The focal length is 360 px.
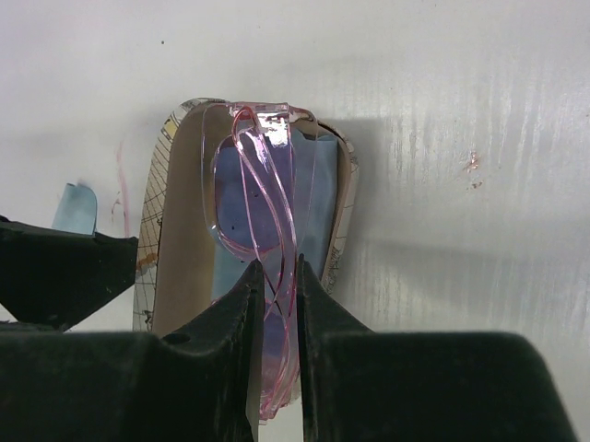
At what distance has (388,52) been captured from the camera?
0.16 meters

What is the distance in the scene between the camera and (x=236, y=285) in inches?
4.56

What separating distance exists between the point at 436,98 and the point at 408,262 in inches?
2.99

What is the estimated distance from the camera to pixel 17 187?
35.2 cm

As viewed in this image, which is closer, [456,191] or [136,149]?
[456,191]

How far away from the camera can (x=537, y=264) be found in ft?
0.48

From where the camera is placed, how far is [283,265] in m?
0.15

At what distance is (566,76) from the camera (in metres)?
0.13

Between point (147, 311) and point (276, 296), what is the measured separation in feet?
0.18

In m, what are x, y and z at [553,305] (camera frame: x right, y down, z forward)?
(0.105, 0.034, 0.147)

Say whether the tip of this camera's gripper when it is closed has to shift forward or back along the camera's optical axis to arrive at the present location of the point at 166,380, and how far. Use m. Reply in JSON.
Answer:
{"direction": "back", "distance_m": 0.106}

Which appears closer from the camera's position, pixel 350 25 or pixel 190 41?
pixel 350 25

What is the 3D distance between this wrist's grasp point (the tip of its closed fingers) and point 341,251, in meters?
0.04

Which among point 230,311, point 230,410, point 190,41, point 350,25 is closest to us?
point 230,410

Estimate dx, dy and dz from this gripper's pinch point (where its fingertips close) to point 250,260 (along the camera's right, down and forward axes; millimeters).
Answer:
(-14, -4, 7)

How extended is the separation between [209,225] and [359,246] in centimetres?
7.6

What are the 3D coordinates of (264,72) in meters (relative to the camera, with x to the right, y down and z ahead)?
(-0.018, -0.082, 0.196)

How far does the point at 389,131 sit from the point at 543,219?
0.07 m

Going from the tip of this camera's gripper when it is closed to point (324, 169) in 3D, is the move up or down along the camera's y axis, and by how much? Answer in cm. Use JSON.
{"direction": "up", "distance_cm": 4.2}

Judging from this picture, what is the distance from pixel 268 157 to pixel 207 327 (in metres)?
0.08

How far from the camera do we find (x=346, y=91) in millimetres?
175

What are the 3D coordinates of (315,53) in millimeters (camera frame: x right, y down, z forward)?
(9, -84, 179)

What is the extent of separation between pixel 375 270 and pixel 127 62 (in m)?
0.22

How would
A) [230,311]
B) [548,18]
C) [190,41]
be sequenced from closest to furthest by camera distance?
[230,311] < [548,18] < [190,41]

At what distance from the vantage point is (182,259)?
0.15 m

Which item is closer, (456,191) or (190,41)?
(456,191)

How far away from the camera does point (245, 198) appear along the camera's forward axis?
5.87 inches
